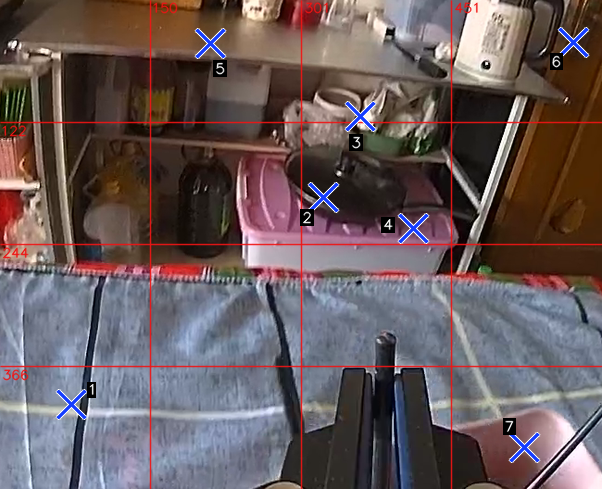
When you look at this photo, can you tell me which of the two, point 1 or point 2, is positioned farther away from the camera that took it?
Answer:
point 2
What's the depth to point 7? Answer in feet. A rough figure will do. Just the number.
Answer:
1
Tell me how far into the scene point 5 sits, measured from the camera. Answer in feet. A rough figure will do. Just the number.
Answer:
4
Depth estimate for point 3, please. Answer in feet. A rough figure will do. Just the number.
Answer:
5
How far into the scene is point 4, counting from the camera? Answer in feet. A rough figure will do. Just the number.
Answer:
5
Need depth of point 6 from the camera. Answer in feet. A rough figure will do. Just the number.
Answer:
4
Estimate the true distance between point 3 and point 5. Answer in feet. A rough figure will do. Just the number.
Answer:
2
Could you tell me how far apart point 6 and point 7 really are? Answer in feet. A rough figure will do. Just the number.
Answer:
4
